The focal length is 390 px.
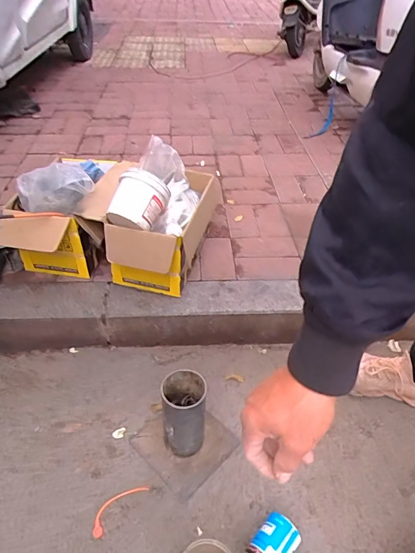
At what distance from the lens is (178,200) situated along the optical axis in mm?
1036

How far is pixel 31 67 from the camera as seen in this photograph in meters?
1.625

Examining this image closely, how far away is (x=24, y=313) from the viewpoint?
0.946 meters

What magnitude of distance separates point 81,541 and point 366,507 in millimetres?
552

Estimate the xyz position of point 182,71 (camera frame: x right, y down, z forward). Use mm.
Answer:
(-154, -1277, 2423)

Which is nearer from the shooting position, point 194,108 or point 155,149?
point 155,149

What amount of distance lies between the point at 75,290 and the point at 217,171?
0.784 m

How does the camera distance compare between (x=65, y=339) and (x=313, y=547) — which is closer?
(x=313, y=547)

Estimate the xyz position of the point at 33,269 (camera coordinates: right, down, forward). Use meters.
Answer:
(-0.465, -0.020, 1.038)

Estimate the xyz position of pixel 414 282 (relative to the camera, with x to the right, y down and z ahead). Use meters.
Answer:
(0.155, 0.005, 0.292)

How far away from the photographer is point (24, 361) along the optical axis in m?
1.003

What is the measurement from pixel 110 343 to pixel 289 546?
61.7cm

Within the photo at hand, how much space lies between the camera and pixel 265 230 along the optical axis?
1.253 m

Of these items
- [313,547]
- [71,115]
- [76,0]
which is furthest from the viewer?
[76,0]

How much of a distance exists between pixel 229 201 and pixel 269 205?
0.471 feet

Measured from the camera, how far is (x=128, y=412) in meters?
0.907

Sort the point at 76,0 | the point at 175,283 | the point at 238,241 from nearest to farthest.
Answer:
1. the point at 175,283
2. the point at 238,241
3. the point at 76,0

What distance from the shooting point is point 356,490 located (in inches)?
31.35

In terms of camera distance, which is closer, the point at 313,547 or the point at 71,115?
the point at 313,547

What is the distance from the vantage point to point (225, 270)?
43.56 inches

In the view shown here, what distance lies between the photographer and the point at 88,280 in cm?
103.8

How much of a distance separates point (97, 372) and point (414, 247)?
2.832 feet

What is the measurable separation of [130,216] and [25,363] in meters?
0.480
